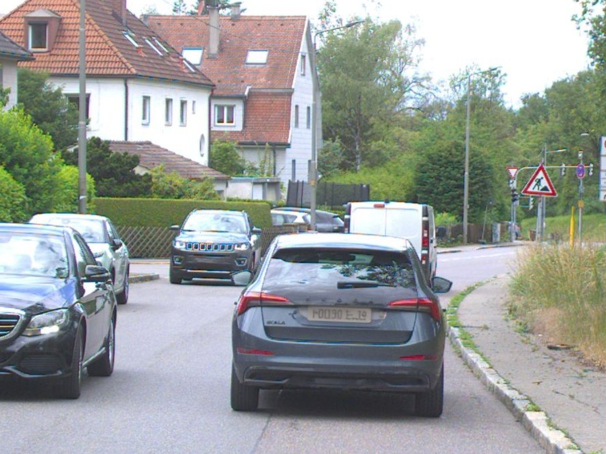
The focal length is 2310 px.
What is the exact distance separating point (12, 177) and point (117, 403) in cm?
2500

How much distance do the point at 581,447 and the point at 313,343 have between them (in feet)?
9.05

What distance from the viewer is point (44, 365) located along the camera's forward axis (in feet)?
61.9

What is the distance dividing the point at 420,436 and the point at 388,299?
1.12m

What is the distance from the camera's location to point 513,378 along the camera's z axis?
23225mm

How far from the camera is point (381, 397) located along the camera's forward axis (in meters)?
18.3

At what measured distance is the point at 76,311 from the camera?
19064 millimetres

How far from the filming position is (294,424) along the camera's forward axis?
1760 centimetres

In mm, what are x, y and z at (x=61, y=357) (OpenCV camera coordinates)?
(-1963, 1052, 18881)

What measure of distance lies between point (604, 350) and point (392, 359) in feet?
30.6

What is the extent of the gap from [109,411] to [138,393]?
1587 millimetres

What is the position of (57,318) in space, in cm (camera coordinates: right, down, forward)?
(-201, 75, 1909)

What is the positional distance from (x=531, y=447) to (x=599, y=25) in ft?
144

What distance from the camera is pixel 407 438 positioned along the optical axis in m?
16.6

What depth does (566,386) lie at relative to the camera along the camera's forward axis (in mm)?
21521

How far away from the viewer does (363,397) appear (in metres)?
17.7

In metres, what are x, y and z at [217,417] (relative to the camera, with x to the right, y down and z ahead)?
(-0.66, 1.47, 18.01)

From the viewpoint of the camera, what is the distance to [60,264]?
20677mm

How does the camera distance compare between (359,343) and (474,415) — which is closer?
(359,343)
